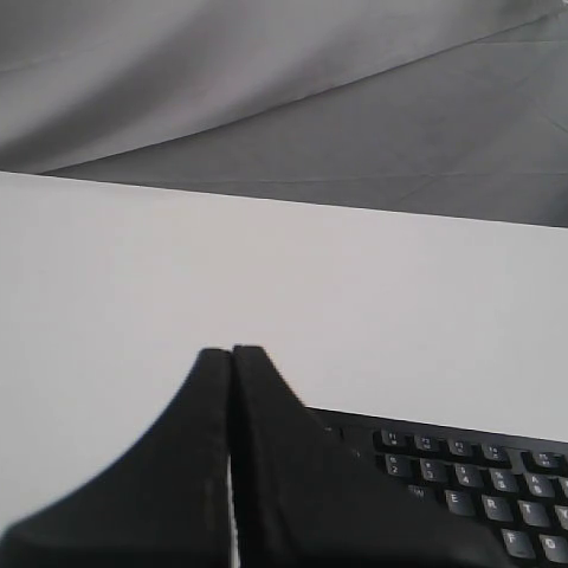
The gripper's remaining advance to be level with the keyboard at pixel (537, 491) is 14.5 cm.
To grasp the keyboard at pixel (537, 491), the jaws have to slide right.
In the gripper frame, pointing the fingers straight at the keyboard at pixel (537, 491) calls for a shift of 16.1 cm to the right and 15.1 cm down.
